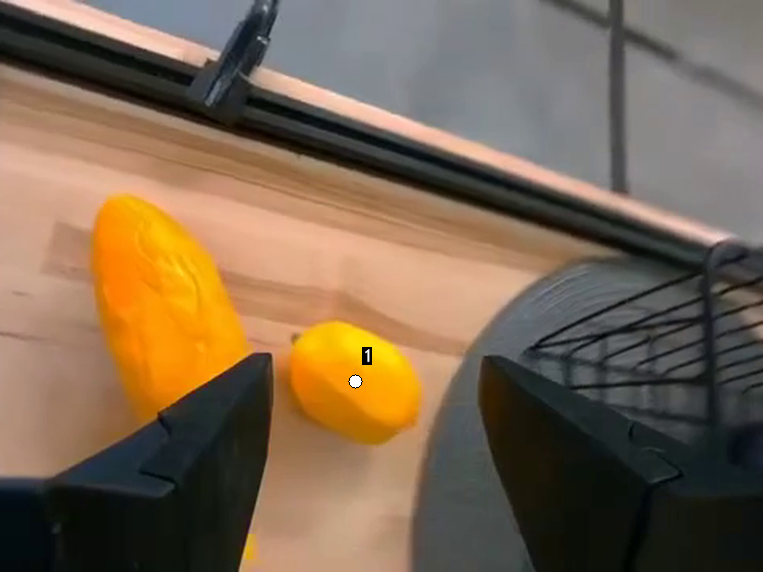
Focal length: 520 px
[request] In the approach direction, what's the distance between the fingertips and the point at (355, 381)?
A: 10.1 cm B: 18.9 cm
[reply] A
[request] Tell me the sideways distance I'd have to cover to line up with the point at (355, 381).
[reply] Left 0.3 cm
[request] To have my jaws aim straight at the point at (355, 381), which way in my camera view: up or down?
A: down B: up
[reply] A
